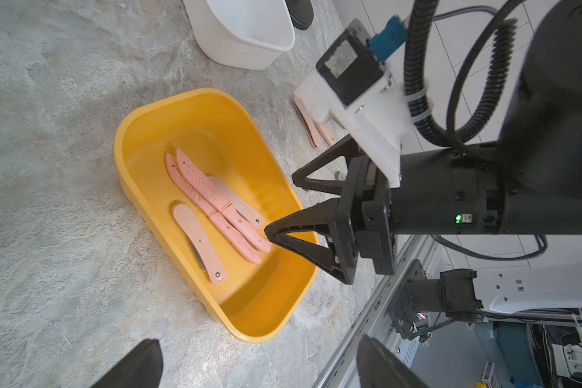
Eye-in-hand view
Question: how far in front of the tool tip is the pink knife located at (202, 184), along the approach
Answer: 0.206 m.

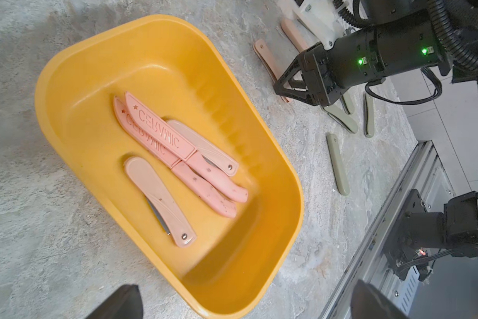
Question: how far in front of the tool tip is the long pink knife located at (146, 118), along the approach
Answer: 0.172 m.

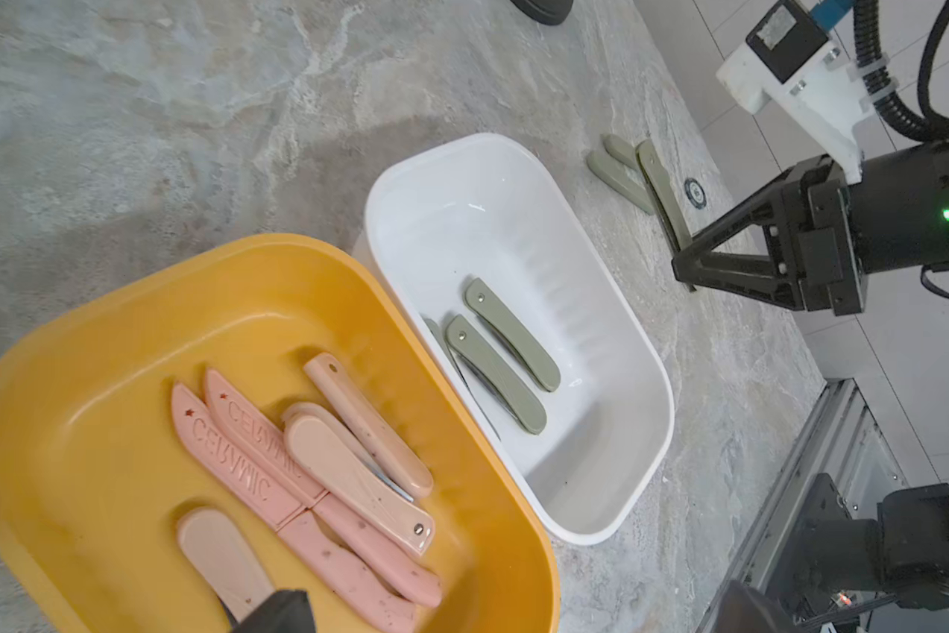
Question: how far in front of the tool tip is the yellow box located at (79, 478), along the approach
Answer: 0.098 m.

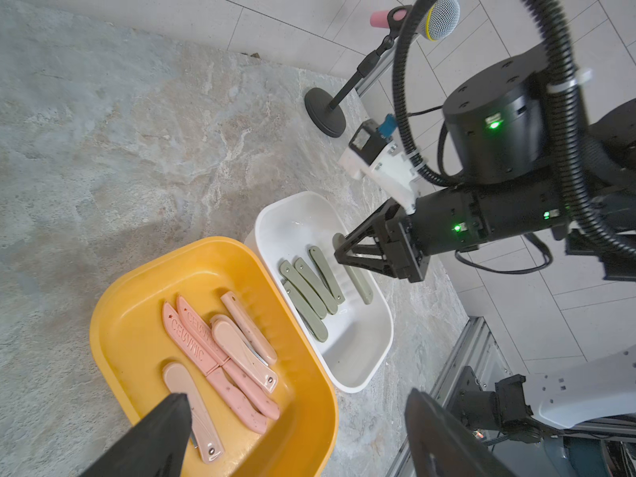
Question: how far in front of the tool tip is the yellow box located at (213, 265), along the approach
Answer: 0.206 m.

